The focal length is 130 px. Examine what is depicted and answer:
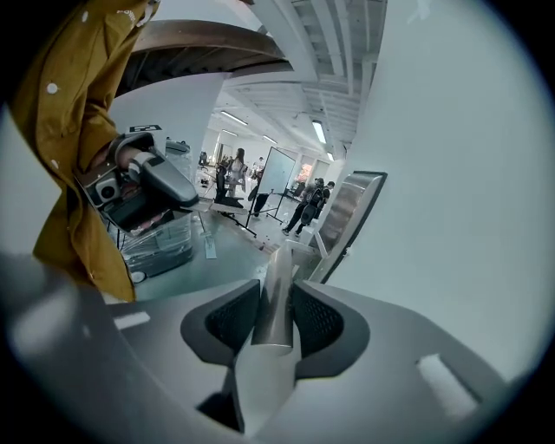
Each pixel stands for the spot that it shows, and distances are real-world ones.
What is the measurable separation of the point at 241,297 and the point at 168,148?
1052 millimetres

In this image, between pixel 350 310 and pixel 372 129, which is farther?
pixel 372 129

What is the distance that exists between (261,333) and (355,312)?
67 millimetres

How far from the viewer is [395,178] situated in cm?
7.5

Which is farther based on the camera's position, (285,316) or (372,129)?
(372,129)

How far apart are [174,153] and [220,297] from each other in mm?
1057

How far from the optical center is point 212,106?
1.687 m

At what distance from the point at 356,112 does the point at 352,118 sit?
24.0cm

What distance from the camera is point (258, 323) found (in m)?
0.085

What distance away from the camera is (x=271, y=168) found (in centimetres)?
237.1

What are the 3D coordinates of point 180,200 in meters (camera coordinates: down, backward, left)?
(-0.024, -0.151, 0.130)

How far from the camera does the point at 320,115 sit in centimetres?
214.7

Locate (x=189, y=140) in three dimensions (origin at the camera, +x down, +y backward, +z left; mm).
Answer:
(-1313, -1741, 1478)

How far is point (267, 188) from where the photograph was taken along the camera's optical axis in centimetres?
262.0

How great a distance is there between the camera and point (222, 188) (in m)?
2.429

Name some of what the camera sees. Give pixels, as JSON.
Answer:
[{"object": "handle", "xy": [277, 264]}]

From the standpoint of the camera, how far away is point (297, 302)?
89mm

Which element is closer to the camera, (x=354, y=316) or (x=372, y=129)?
(x=354, y=316)
